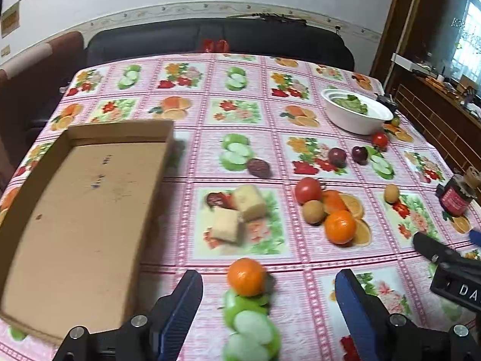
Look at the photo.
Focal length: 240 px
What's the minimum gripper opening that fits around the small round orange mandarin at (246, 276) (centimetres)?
Approx. 3.0 centimetres.
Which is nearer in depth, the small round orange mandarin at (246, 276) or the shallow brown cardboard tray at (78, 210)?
The small round orange mandarin.
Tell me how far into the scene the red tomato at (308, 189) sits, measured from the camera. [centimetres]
Approx. 26.8 centimetres.
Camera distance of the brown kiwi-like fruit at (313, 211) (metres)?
Approx. 0.254 metres.
